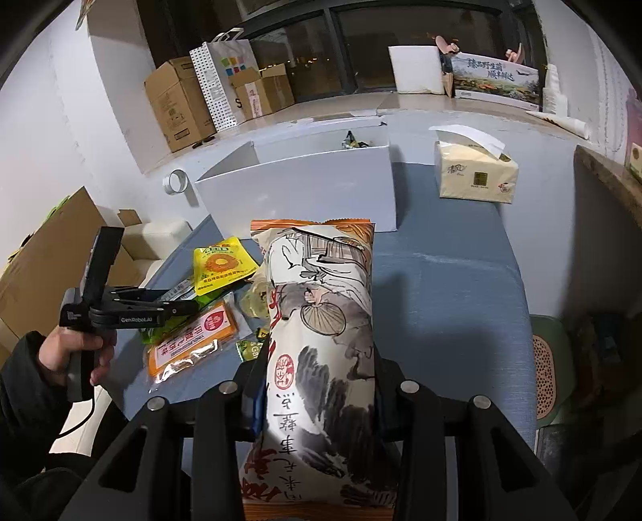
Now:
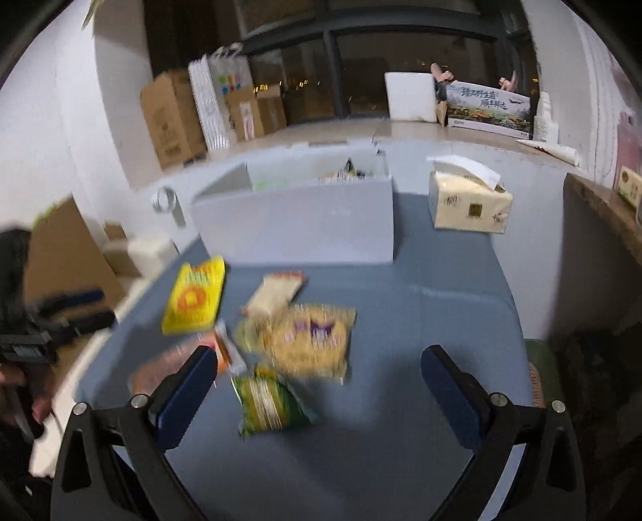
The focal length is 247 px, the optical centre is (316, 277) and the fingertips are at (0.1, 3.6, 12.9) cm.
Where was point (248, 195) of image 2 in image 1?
[250, 167]
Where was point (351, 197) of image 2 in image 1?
[350, 165]
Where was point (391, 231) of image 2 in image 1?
[392, 199]
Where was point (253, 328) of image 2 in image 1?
[257, 295]
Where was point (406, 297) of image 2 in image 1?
[408, 263]
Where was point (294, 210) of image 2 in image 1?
[295, 180]
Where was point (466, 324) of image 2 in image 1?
[467, 290]
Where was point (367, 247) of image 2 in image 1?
[369, 215]
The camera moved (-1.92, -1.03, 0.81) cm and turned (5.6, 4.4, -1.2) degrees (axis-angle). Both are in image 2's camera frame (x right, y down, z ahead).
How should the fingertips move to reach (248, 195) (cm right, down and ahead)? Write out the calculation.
In image 1: (250, 167)
Lens distortion: too large to triangulate
Depth by eye ≈ 28.8 cm
Right of the camera ≈ -8.5 cm
Down from the camera ≈ -10.2 cm
Offset = (right, down, depth) - fingertips = (-8.5, -10.2, 28.8) - (0.1, 3.6, 12.9) = (-8.6, -13.8, 15.9) cm
Between the fingers? no
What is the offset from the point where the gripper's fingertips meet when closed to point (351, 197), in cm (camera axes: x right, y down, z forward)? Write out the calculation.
In image 1: (350, 165)
Lens distortion: too large to triangulate
Depth by eye ≈ 26.9 cm
Right of the camera ≈ 3.9 cm
Down from the camera ≈ -9.1 cm
Offset = (right, down, depth) - fingertips = (3.9, -9.1, 26.9) - (0.1, 3.6, 12.9) = (3.8, -12.7, 14.0) cm
Between the fingers? no
